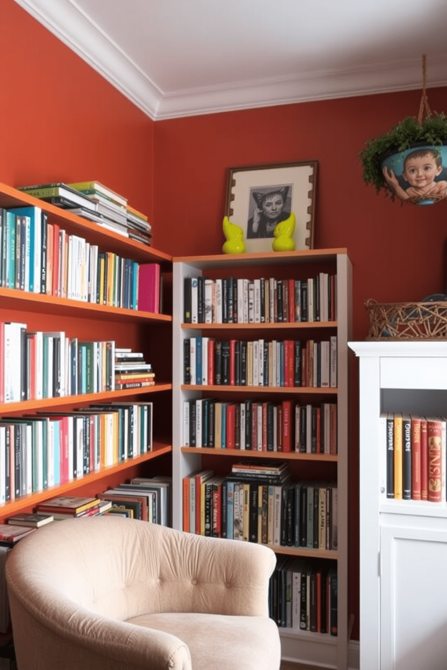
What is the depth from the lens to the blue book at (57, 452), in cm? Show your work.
Edges: (56, 420), (57, 485)
Actual span parallel to the image plane ≈ 22.4 cm
Apparent span = √((57 − 56)² + (485 − 420)²) = 65 px
Focal length ≈ 570 px
Depth = focal length × actual span / apparent span = 570 × 22.4 / 65 = 196.4 cm
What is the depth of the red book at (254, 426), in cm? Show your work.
Edges: (254, 402), (254, 450)
Actual span parallel to the image plane ≈ 22.4 cm
Apparent span = 450 − 402 = 48 px
Depth = focal length × actual span / apparent span = 570 × 22.4 / 48 = 266.0 cm
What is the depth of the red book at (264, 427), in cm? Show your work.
Edges: (264, 402), (264, 451)
Actual span parallel to the image plane ≈ 22.9 cm
Apparent span = 451 − 402 = 49 px
Depth = focal length × actual span / apparent span = 570 × 22.9 / 49 = 266.4 cm
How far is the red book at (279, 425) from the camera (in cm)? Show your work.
Edges: (279, 405), (279, 451)
Actual span parallel to the image plane ≈ 21.6 cm
Apparent span = 451 − 405 = 46 px
Depth = focal length × actual span / apparent span = 570 × 21.6 / 46 = 267.7 cm
